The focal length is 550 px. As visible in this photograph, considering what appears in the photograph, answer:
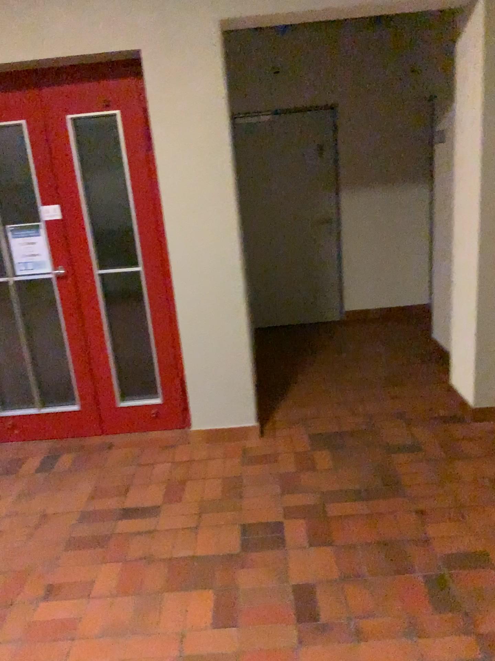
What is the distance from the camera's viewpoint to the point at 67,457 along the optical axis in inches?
131

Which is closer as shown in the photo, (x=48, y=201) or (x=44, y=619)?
(x=44, y=619)

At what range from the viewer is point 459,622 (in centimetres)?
192

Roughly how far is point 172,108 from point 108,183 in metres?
0.61

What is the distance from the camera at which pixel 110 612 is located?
2.12 m

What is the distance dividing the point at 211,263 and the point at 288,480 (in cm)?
124

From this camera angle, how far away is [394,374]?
4086 millimetres

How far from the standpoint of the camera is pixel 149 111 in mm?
2820

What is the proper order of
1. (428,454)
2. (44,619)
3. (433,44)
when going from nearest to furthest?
(44,619)
(428,454)
(433,44)

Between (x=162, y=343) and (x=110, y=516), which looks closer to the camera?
(x=110, y=516)

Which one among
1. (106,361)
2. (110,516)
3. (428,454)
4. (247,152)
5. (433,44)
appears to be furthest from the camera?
(247,152)

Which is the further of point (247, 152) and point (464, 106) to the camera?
point (247, 152)

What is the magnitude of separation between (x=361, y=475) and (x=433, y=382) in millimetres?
1308

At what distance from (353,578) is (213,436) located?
57.1 inches

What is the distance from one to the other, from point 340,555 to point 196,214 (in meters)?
1.83

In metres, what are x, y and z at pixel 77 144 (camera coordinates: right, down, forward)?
(-0.95, -1.00, 3.08)

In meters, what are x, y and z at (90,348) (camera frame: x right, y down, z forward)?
(-0.97, 0.16, 3.41)

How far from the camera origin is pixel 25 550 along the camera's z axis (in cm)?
252

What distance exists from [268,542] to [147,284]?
64.4 inches

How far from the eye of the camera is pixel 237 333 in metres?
3.16

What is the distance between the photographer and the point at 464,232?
311 centimetres

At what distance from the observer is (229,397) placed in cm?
329

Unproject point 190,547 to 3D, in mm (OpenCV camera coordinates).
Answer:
(-247, 993, 2430)
